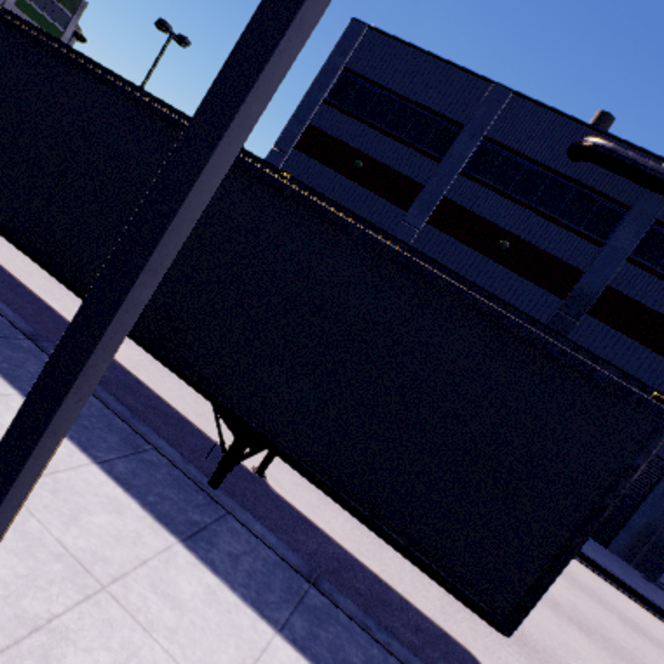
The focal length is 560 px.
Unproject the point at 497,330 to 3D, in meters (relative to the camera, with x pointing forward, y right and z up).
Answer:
(6.16, 1.69, 0.02)

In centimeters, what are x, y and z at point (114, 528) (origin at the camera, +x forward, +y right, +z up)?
(493, -202, -182)

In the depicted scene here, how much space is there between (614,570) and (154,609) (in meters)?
20.9

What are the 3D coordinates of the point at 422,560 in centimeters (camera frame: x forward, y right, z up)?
(615, 92, -243)

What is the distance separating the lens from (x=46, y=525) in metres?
4.38

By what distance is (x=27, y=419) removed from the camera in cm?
230

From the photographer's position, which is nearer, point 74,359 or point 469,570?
point 74,359

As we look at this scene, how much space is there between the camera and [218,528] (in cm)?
616

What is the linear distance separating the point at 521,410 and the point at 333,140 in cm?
2518

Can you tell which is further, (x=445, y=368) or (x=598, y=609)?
(x=598, y=609)

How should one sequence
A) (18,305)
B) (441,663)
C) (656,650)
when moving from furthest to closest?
(656,650)
(18,305)
(441,663)

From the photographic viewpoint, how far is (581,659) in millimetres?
10947

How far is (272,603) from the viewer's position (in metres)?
5.55

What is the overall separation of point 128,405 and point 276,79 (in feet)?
22.9

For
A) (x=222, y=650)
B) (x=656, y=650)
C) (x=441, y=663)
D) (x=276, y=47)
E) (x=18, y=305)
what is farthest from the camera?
(x=656, y=650)

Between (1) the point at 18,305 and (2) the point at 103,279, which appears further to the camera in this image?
(1) the point at 18,305

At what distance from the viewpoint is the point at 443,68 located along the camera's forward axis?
27.9 metres

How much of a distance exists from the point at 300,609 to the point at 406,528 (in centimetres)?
141

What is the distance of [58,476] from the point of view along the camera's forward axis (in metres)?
5.07

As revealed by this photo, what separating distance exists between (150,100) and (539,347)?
5.75 m

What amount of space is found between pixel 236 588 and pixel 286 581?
88 centimetres

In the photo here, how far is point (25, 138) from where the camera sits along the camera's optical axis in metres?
7.63

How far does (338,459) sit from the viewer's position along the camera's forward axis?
642 centimetres
